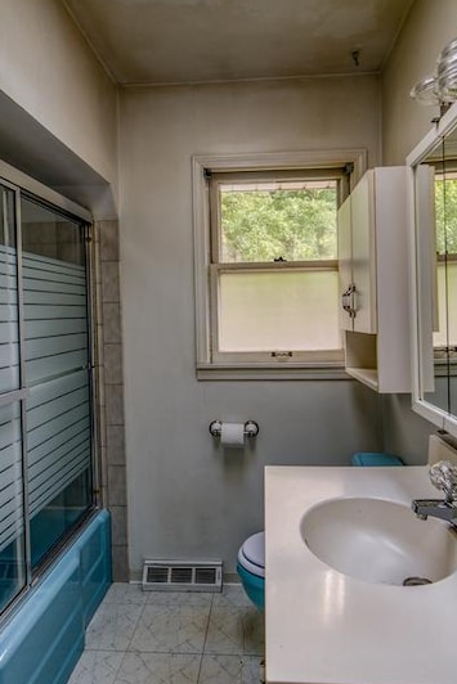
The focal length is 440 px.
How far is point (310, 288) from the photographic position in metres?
2.20

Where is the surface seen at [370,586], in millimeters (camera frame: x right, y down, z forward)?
(272, 471, 845)

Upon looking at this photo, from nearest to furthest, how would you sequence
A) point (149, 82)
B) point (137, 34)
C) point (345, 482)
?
point (345, 482), point (137, 34), point (149, 82)

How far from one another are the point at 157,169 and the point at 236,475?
1.56 m

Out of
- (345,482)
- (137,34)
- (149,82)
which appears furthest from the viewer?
(149,82)

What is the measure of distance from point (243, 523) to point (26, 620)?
104cm

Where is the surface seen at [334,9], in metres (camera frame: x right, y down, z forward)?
(0.40, -1.25, 1.62)

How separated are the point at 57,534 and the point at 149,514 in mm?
470

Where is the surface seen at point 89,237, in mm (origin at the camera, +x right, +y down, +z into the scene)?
(-698, -529, 2173)

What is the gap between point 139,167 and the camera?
2.14m

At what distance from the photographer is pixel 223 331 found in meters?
2.25

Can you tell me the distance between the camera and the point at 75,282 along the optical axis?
2.04 m

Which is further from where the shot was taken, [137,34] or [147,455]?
[147,455]

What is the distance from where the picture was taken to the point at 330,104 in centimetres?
207

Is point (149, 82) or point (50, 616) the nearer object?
point (50, 616)

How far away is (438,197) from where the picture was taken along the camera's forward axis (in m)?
1.24

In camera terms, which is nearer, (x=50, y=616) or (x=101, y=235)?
(x=50, y=616)

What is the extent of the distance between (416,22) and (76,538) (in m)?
2.45

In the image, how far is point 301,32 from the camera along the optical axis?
175 cm

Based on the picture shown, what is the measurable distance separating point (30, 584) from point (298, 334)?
5.04 ft

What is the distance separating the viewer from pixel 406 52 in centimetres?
170

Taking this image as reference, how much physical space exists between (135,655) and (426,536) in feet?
4.26

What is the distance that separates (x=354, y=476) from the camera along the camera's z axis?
144cm
